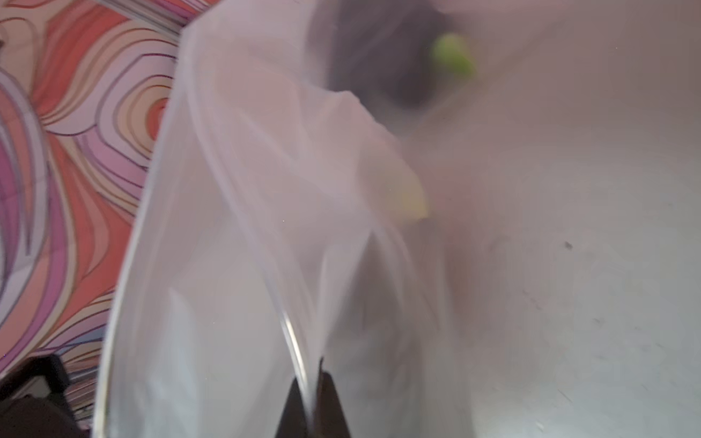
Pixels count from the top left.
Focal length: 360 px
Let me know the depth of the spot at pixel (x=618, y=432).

approximately 21.8 cm

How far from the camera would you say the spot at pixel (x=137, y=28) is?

approximately 64.7 cm

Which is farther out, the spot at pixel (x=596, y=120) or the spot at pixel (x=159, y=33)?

the spot at pixel (x=159, y=33)

